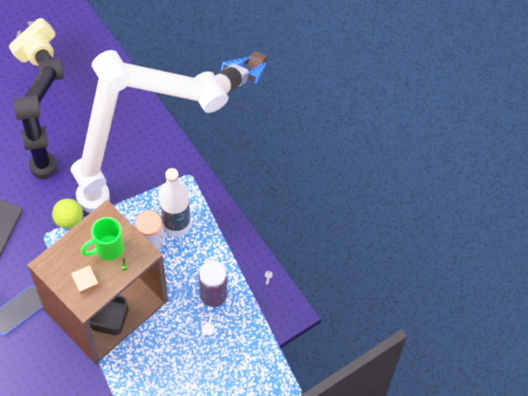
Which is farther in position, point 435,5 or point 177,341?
point 435,5

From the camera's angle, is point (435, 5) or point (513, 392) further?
point (435, 5)

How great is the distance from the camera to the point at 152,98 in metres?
3.672

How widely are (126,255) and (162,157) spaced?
52.8 centimetres

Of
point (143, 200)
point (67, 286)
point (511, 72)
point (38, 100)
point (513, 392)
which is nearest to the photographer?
point (67, 286)

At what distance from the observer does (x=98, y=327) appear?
3.329 meters

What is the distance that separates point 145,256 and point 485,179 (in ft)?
6.002

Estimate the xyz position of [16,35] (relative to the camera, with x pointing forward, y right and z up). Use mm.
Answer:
(3750, -706, 461)

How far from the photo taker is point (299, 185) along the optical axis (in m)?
4.587

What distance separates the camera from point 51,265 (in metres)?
3.116

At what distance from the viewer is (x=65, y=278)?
3103mm

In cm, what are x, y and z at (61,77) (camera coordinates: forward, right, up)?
(347.1, -53.3, 31.8)

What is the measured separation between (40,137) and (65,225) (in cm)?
24.2

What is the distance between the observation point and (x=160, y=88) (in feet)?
10.063

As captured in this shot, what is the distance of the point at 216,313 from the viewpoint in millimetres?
3400

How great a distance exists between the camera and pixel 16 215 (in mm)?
3497

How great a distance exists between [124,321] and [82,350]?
5.08 inches
